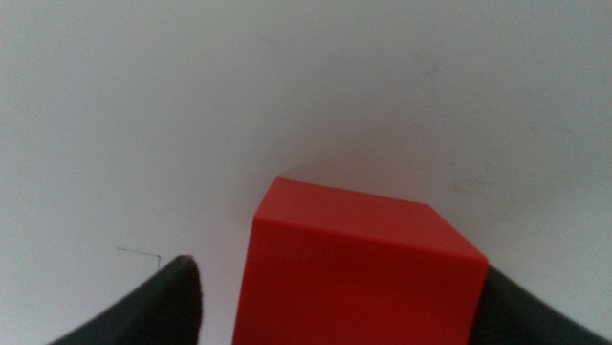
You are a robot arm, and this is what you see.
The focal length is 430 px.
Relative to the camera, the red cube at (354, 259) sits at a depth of 0.099 meters.
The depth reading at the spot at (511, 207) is 0.144 meters.
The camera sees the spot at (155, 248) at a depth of 0.148 meters.
